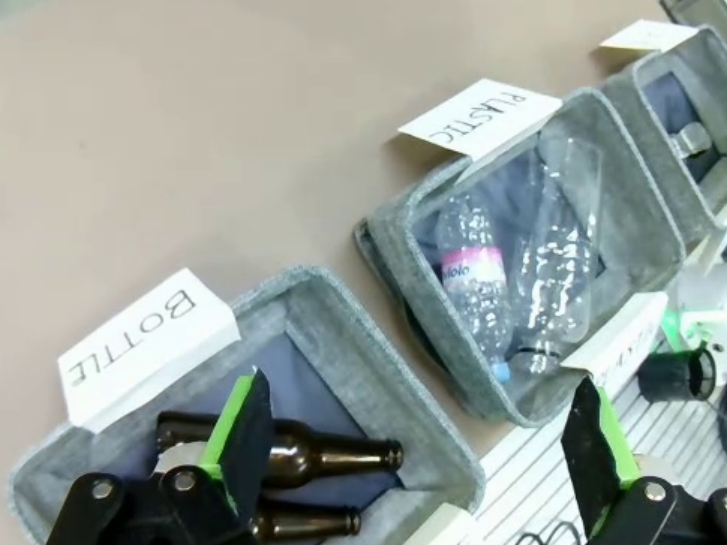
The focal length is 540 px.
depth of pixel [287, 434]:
384 millimeters
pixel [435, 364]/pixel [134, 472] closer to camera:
pixel [134, 472]
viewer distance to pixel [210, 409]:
414 millimeters
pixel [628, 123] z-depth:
547 millimeters
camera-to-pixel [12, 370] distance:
369 millimeters
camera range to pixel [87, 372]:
345 millimeters
